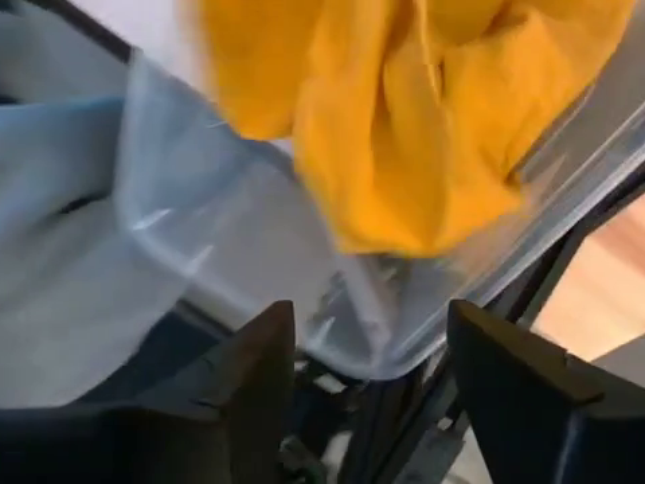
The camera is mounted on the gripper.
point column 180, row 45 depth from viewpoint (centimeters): 36.3
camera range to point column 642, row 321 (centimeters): 34.6
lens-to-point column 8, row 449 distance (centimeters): 3.6
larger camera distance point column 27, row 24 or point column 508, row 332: point column 27, row 24
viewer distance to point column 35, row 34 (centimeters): 130.5
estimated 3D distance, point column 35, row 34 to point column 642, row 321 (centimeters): 162.4
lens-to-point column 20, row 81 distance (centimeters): 141.7
